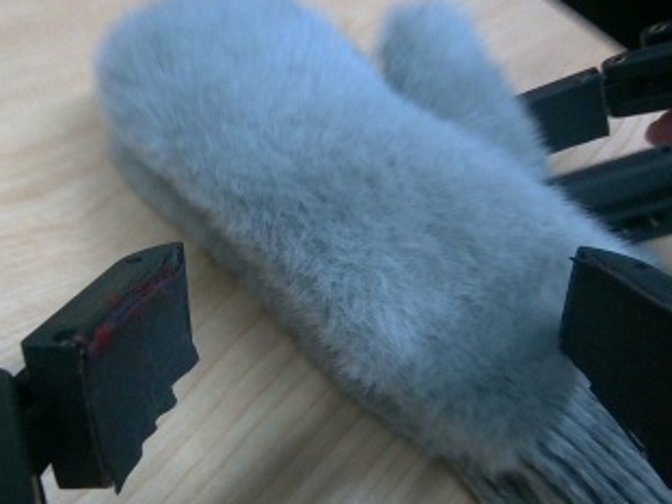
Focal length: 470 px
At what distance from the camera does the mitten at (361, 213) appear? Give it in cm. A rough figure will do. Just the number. 11
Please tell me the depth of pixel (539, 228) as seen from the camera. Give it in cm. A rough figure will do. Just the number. 11
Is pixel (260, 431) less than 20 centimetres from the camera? Yep
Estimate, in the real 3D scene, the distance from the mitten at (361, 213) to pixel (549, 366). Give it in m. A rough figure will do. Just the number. 0.05
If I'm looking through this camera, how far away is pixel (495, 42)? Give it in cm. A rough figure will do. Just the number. 29
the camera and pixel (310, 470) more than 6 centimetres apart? Yep
